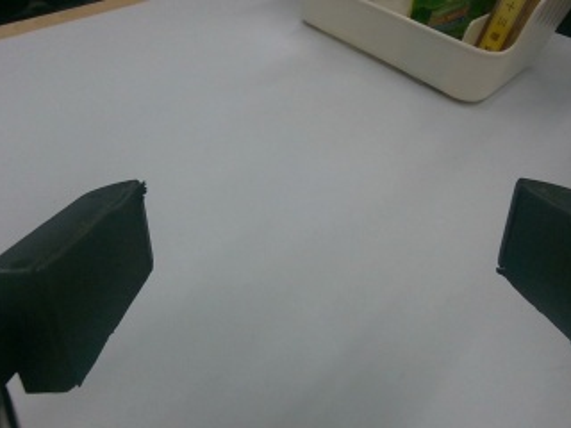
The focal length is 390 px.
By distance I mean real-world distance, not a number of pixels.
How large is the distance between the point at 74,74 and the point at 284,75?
0.576 feet

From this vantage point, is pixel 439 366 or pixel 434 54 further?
pixel 434 54

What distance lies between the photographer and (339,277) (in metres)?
0.210

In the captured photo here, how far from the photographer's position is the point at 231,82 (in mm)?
331

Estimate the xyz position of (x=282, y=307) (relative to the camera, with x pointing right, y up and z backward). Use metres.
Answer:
(-0.001, -0.048, -0.197)

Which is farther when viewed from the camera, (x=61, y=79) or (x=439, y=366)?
(x=61, y=79)

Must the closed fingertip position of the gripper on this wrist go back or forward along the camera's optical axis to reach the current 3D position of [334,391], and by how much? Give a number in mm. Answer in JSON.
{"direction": "forward", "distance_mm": 64}

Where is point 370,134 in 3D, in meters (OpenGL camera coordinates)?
(0.065, 0.061, -0.294)

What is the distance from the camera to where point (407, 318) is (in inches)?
7.73

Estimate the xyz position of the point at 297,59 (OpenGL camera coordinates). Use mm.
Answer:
(11, 145, -363)

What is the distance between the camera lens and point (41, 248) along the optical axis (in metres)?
0.062

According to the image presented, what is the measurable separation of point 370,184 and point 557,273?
7.45 inches

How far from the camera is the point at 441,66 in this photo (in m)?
0.315

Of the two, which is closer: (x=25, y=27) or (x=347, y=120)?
(x=347, y=120)

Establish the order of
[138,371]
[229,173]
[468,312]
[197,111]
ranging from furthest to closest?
[197,111], [229,173], [468,312], [138,371]

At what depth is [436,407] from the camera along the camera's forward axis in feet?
0.552

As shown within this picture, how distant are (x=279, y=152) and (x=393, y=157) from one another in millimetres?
83

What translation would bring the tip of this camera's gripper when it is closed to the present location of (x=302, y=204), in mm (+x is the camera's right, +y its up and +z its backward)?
(2, 2, -137)

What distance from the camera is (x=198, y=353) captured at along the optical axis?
7.06 inches

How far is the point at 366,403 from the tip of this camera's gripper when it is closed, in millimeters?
110

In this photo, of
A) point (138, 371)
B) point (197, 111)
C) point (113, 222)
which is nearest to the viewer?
point (113, 222)

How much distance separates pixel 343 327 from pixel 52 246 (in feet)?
0.503

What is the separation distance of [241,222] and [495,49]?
0.258m

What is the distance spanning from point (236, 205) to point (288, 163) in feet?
0.171

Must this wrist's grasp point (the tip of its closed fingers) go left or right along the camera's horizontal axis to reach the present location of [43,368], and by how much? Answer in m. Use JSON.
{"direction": "left", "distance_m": 0.047}

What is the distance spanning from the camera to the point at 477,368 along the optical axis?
0.593 feet

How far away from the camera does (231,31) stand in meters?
0.393
